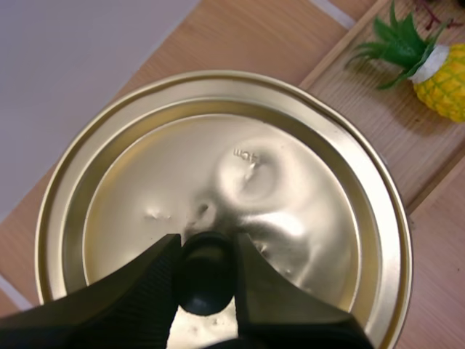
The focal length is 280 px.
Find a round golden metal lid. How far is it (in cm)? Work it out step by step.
Pixel: (223, 152)
Opposite edges: (54, 174), (406, 223)
Size in pixels = √((406 − 54)² + (223 − 174)²) = 355 px
Real size ≈ 18.3 cm
Distance = focal length × real size ÷ size in pixels = 280 × 18.3 ÷ 355 = 14.4 cm
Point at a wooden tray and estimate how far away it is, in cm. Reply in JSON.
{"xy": [420, 145], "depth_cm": 26.7}
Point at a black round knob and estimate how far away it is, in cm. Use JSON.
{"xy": [204, 279], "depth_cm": 10.9}
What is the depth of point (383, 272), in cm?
14.1
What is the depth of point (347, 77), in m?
0.278
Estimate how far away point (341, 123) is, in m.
0.145
